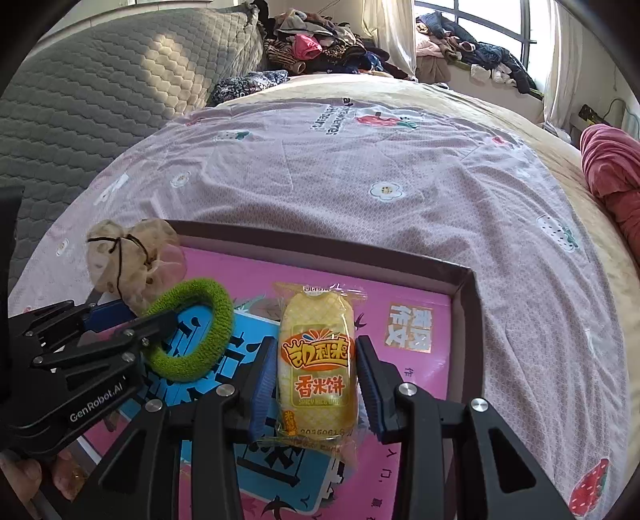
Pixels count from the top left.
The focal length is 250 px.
farther from lens, the yellow rice cake packet at (318,364) or the tray at (464,288):
The tray
depth to pixel (456,175):
23.8 cm
viewer distance to pixel (201,349):
13.7 cm
pixel (316,203) camera distance:
23.0 cm
distance from the tray at (464,288) to the yellow rice cake packet at (318,364):
11.3 cm
pixel (377,395) depth value:
7.5 cm
pixel (158,141) range from camera:
42.0 cm
measured distance pixel (377,395) to pixel (201,349):
11.1 cm
